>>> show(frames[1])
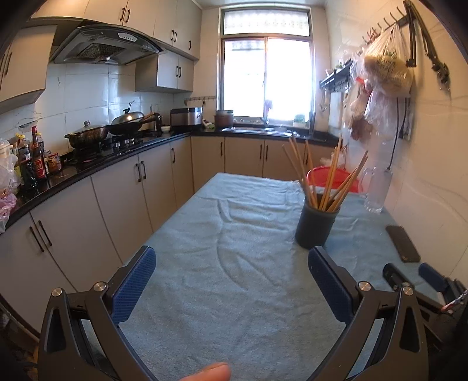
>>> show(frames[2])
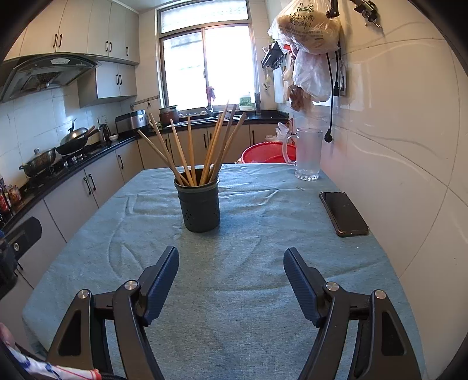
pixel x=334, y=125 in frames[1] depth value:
1.44 meters
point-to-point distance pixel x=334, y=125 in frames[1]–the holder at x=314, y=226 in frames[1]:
1.56 meters
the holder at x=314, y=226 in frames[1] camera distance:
0.33 meters
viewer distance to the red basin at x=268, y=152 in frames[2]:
1.02 meters
